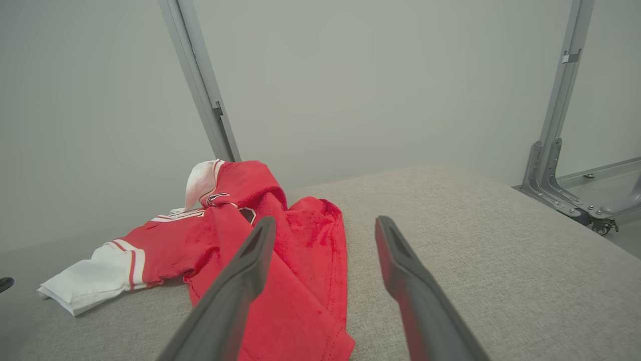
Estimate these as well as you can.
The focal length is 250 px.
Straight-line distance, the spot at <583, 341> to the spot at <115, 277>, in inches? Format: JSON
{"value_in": 15.8}

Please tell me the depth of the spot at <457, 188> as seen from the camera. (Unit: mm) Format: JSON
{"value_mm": 353}

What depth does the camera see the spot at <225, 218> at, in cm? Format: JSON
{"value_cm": 26.0}

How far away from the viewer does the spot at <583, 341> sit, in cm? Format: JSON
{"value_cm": 15.3}

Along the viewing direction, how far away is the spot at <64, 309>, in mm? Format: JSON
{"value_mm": 240}

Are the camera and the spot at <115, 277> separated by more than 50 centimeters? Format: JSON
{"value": false}

